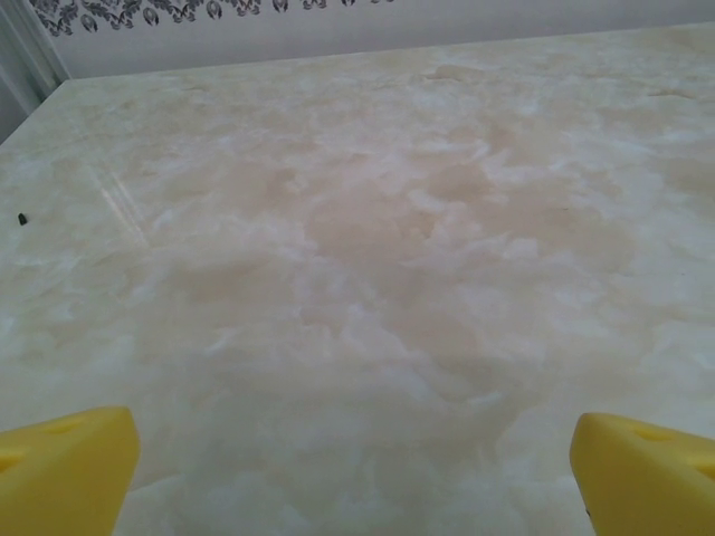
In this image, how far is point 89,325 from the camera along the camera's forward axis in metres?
0.219

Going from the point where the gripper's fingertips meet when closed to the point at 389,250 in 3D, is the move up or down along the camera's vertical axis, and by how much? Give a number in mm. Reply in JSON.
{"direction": "up", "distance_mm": 45}

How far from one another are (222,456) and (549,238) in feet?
0.611

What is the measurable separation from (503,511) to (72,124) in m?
0.416

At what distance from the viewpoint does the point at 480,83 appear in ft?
1.129

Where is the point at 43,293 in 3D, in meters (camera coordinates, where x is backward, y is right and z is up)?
(-0.238, -0.168, -0.012)

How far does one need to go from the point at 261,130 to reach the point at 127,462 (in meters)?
0.279

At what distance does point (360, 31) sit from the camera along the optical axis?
0.403 metres

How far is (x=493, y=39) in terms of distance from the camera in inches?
15.85

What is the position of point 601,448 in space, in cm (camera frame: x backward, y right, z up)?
(-8.3, 4.8, -3.4)

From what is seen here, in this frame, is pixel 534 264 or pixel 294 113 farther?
pixel 294 113

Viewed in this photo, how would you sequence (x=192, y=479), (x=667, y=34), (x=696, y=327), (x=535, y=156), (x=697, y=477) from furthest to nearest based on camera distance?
(x=667, y=34) > (x=535, y=156) > (x=696, y=327) > (x=192, y=479) > (x=697, y=477)

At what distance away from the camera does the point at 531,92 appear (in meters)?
0.327

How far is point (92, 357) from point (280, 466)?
0.109 meters

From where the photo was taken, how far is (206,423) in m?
0.179

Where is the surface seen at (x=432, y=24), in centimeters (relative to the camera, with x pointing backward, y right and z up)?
(-39.6, 7.5, 22.5)

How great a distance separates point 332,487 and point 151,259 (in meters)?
0.162

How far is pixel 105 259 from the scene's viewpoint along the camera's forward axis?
251 mm

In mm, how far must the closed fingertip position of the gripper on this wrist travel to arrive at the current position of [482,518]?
84

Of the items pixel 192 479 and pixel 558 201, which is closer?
pixel 192 479

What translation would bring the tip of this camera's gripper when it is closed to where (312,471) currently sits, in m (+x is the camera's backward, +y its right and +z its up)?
(-0.068, -0.015, -0.040)

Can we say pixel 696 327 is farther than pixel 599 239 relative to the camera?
No

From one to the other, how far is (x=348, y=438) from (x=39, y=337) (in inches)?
6.48

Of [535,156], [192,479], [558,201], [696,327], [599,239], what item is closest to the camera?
[192,479]

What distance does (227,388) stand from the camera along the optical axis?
0.188m

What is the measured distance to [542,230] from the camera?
23.2 centimetres

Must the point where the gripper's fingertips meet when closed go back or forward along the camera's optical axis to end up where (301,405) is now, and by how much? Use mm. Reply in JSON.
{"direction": "forward", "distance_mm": 86}
